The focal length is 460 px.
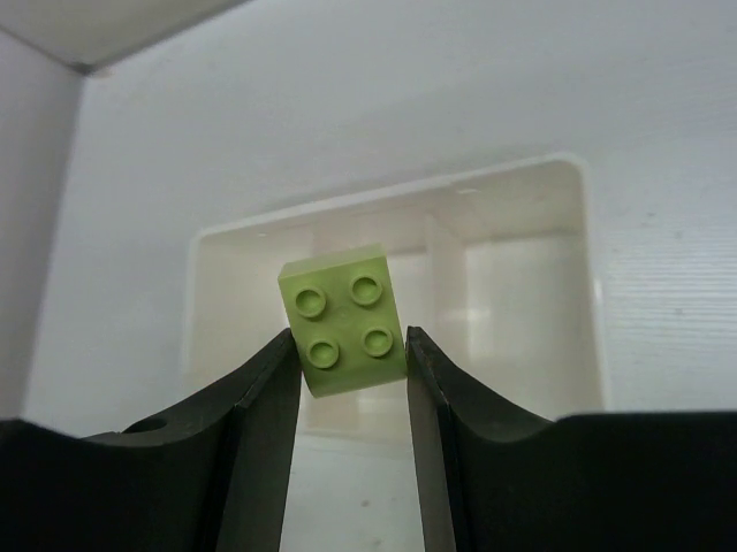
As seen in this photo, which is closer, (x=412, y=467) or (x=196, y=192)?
(x=412, y=467)

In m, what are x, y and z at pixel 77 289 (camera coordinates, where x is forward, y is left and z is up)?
(0.578, 0.376, -0.013)

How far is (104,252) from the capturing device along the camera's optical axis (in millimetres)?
561

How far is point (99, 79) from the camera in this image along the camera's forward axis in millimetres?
655

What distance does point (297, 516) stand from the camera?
0.354 metres

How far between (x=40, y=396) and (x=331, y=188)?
486mm

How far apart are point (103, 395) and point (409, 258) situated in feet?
1.315

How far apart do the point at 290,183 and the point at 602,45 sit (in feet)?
0.876

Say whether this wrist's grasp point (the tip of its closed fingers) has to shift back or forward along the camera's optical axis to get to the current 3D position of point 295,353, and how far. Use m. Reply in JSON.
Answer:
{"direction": "back", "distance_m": 0.019}

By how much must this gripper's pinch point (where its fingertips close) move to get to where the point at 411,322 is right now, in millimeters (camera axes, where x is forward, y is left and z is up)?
(182, -35, -12)

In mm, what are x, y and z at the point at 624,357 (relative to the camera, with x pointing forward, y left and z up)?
(263, -148, -45)

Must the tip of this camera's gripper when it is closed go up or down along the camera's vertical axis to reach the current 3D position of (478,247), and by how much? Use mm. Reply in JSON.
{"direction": "up", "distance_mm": 41}

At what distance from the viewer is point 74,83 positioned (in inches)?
27.52

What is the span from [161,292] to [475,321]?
1.135ft

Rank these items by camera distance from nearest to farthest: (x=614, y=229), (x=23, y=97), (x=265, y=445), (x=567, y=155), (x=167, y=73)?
1. (x=265, y=445)
2. (x=567, y=155)
3. (x=614, y=229)
4. (x=167, y=73)
5. (x=23, y=97)

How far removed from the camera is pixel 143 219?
1.744 feet

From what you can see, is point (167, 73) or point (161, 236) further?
point (167, 73)

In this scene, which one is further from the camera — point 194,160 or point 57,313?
point 57,313

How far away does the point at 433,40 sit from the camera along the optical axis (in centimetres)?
37.0

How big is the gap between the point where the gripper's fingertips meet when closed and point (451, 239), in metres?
0.164

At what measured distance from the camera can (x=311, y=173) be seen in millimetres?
410

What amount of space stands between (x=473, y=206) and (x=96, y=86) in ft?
2.135

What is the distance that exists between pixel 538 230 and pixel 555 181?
70 mm

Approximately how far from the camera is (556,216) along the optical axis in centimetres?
26.7

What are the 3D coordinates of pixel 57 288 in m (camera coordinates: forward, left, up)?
(0.606, 0.422, -0.012)

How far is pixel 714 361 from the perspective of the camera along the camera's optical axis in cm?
24.1

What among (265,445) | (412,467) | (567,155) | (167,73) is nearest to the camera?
(265,445)
